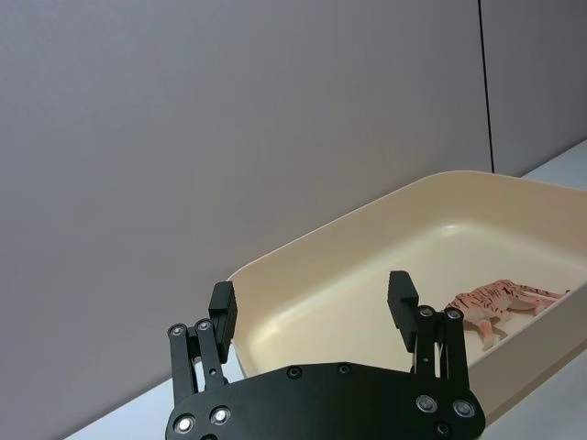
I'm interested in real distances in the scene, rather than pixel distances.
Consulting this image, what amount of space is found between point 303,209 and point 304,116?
0.10m

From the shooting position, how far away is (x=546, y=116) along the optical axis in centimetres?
61.0

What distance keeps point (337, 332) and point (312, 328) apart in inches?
1.10

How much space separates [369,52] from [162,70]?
9.11 inches

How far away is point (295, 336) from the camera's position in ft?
1.25

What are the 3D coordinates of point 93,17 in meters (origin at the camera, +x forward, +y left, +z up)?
(0.285, 0.159, 0.163)

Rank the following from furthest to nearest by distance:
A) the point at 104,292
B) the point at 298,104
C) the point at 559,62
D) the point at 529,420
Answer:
the point at 559,62, the point at 298,104, the point at 104,292, the point at 529,420

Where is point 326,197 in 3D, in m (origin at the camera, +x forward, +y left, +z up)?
(0.439, -0.040, 0.029)

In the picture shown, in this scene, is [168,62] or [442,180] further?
[442,180]

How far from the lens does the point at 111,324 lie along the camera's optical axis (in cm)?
35.9

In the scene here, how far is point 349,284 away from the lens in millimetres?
435

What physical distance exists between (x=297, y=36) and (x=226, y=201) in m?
0.18

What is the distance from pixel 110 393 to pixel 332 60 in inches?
16.80

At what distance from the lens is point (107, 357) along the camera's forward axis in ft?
1.20

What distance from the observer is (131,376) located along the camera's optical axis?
1.252 feet

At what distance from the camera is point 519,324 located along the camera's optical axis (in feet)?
1.06

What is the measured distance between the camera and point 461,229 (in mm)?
484

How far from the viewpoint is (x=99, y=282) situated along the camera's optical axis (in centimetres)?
34.3

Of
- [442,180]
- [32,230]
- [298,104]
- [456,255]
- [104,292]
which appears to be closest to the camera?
[32,230]

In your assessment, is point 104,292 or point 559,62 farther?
point 559,62

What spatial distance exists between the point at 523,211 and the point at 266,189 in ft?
0.97

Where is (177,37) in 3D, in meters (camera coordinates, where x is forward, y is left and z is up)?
(0.317, 0.102, 0.163)

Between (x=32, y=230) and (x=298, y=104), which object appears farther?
(x=298, y=104)
